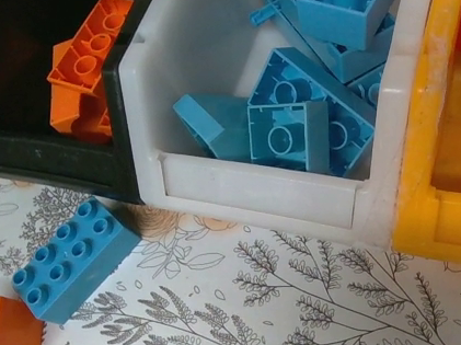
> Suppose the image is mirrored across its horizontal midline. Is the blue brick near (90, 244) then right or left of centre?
left
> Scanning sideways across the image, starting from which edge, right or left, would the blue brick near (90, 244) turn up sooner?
left
